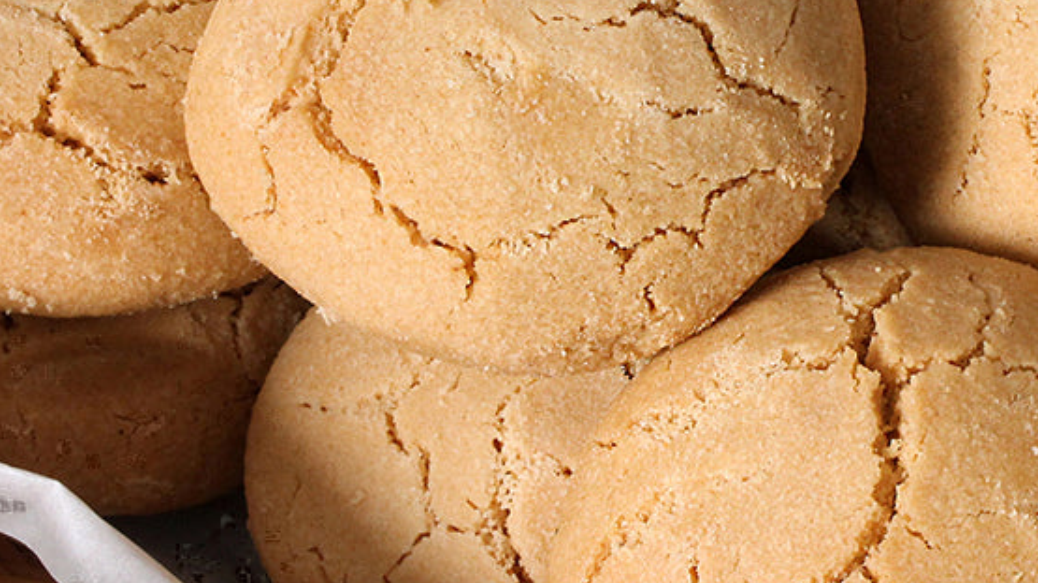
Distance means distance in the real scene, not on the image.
The point at (494,492) and the point at (273,213) are 2 inches apart.
The depth at the round cookie seen at (530,77) is 10 inches.
The depth at the point at (273,213) is 10 inches.
